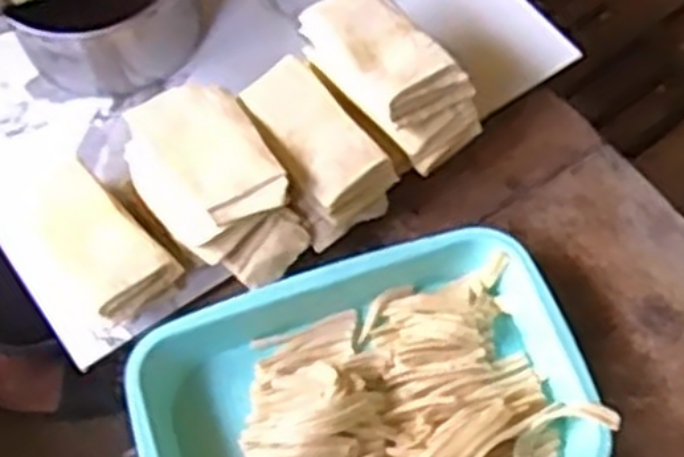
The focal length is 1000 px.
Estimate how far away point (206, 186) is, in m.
0.719
